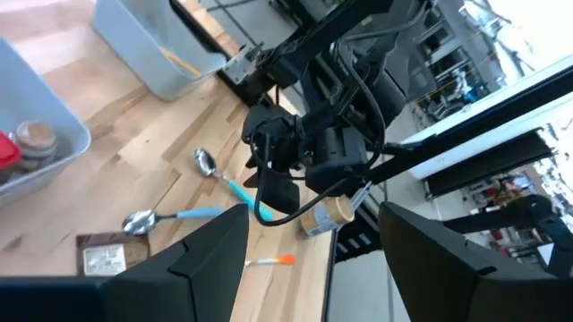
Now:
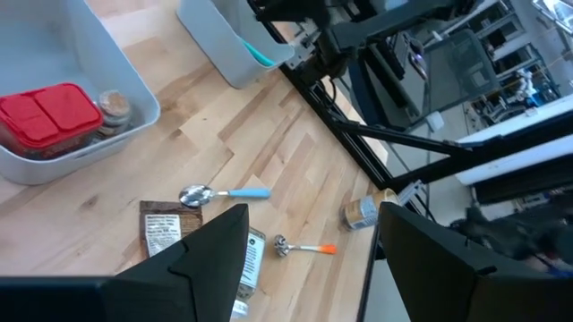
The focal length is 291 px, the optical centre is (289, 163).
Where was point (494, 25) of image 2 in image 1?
[430, 31]
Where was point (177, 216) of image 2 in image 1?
[121, 247]
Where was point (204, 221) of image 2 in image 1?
[152, 248]
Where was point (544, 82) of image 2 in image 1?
[476, 80]
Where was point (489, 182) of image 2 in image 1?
[439, 175]
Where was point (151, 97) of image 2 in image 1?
[79, 125]
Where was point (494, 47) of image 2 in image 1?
[432, 51]
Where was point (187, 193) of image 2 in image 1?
[132, 221]
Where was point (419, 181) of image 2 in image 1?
[370, 182]
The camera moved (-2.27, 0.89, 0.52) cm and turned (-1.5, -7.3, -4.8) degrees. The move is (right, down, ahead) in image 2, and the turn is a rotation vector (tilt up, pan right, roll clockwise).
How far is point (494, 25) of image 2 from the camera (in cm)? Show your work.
Same point in image 1: (430, 31)
Lens distortion: small
With the camera's turn undone = (430, 31) rotated by (1.5, 7.3, 4.8) degrees = (494, 26)
Parallax in y = 26 - 25 = 1 px, too small to triangulate
Depth by eye ≈ 399.6 cm
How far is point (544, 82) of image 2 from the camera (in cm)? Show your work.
Same point in image 1: (476, 80)
Lens distortion: small
With the camera's turn undone = (476, 80) rotated by (1.5, 7.3, 4.8) degrees = (543, 82)
Parallax in x = 543 - 544 = -1 px, too small to triangulate
Depth by eye ≈ 380.5 cm
